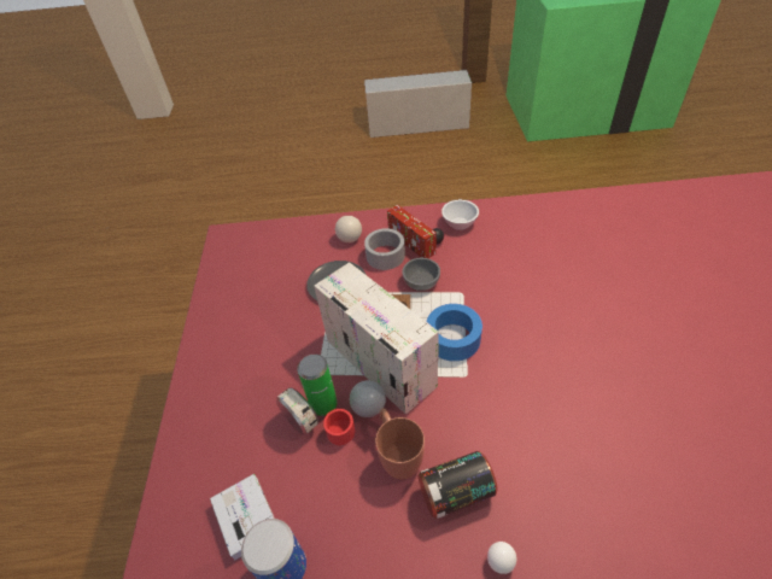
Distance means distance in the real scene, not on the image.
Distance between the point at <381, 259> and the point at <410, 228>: 102 millimeters
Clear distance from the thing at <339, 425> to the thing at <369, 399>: 11 millimeters
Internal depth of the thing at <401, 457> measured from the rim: 79 millimeters
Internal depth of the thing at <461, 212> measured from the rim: 38 millimeters
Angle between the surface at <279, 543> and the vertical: 90 deg
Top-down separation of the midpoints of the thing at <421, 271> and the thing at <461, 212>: 223 millimeters
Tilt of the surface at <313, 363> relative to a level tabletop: 0 deg
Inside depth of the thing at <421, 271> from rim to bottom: 30 millimeters
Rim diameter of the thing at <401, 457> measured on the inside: 77 millimeters
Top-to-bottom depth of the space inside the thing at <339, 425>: 32 millimeters
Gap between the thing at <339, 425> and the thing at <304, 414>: 11 millimeters
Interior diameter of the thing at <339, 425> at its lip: 44 millimeters
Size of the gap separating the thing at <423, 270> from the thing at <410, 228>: 26 millimeters
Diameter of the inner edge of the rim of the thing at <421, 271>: 78 millimeters
